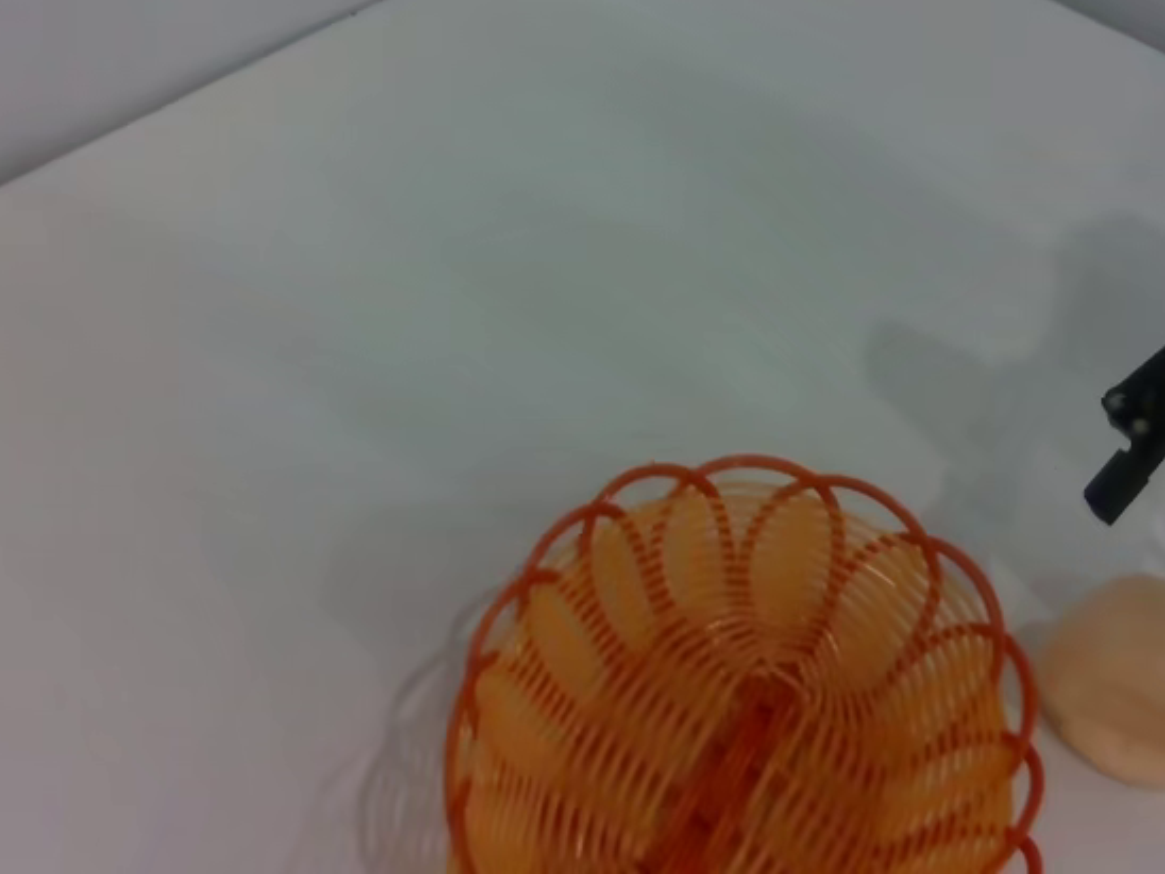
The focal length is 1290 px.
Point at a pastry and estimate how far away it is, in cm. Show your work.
Position in the image: (1138, 679)
Edges: (1113, 580), (1163, 789)
Size in pixels = √((1163 - 1113)² + (789 - 580)²) = 215 px
Actual size ≈ 6.1 cm
Depth = focal length × actual size / size in pixels = 1290 × 6.1 / 215 = 36.6 cm
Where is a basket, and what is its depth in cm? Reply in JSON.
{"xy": [745, 683], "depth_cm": 35.8}
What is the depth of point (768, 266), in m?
0.519
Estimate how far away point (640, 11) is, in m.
0.644
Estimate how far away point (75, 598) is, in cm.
33.9
